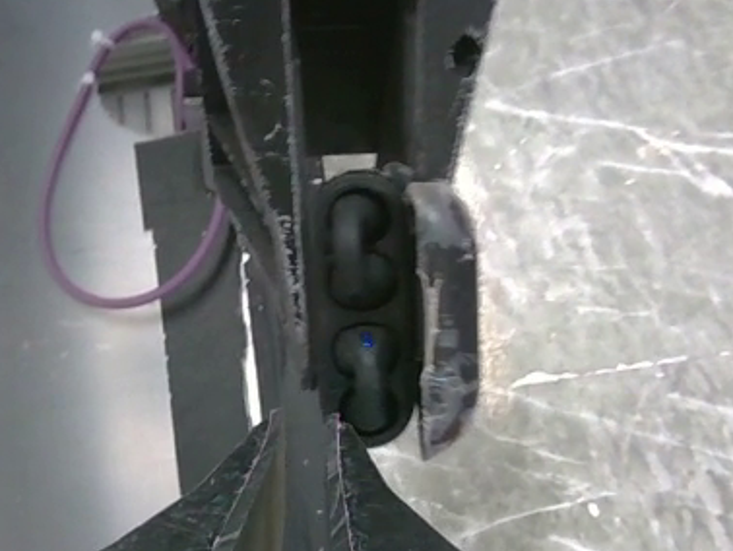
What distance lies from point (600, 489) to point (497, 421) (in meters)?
0.075

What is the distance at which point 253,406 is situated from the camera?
18.79 inches

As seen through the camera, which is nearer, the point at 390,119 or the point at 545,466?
the point at 390,119

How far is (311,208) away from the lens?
18.6 centimetres

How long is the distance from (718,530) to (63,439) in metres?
0.413

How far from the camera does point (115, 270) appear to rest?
1.653 ft

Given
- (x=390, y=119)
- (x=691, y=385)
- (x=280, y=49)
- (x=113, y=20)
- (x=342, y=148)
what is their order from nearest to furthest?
(x=280, y=49)
(x=390, y=119)
(x=342, y=148)
(x=691, y=385)
(x=113, y=20)

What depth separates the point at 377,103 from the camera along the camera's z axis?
0.221 m

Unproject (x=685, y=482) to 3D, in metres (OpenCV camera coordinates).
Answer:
(0.198, 0.129, 0.473)

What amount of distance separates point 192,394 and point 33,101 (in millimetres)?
244

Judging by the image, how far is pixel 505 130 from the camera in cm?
54.4

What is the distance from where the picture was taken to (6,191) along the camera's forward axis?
52.1 cm

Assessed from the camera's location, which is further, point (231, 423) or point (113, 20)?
point (113, 20)

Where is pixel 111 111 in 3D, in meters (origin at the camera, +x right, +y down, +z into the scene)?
(-0.180, -0.115, 0.538)

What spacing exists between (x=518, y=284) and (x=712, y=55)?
8.77 inches

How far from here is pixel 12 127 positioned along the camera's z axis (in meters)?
0.535

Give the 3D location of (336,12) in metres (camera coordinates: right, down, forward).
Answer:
(-0.008, -0.065, 0.197)

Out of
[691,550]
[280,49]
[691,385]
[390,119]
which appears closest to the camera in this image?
[280,49]

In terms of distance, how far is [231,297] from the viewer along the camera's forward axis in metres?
0.498

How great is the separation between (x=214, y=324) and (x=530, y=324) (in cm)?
20.6

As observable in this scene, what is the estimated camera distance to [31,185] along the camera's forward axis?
522 mm

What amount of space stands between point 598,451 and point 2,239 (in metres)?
0.417

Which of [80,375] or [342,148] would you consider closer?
[342,148]
